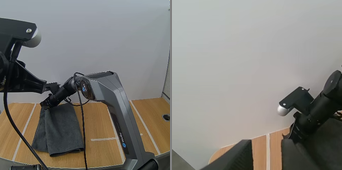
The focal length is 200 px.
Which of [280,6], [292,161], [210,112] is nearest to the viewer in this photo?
[292,161]

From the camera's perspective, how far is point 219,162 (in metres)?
0.091

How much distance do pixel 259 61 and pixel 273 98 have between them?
0.415 feet

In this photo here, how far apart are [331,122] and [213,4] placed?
1.471 feet

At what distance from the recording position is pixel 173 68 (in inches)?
21.94

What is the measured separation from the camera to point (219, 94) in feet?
1.950

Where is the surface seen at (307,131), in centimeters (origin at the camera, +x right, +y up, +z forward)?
(12.7, -11.6, 47.9)

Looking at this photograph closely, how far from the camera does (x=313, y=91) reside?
0.573 meters

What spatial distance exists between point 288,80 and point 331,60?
132mm

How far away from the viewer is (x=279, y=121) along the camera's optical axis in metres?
0.640

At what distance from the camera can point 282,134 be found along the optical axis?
607 mm

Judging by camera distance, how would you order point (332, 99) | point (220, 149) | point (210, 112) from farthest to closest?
1. point (220, 149)
2. point (210, 112)
3. point (332, 99)

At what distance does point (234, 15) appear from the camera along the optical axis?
474 millimetres

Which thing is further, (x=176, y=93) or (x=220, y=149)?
(x=220, y=149)

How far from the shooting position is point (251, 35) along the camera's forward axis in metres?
0.496

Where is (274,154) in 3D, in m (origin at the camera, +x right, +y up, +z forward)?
(0.053, -0.209, 0.581)

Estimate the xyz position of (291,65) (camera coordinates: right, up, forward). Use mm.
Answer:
(94, 54, 532)

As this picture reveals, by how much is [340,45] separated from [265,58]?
199 mm

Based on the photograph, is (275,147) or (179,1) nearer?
(179,1)

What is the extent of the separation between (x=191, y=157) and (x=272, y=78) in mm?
447

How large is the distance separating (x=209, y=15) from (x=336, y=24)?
298 mm

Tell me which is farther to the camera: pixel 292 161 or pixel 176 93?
pixel 176 93

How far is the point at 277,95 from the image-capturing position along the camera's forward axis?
1.926ft
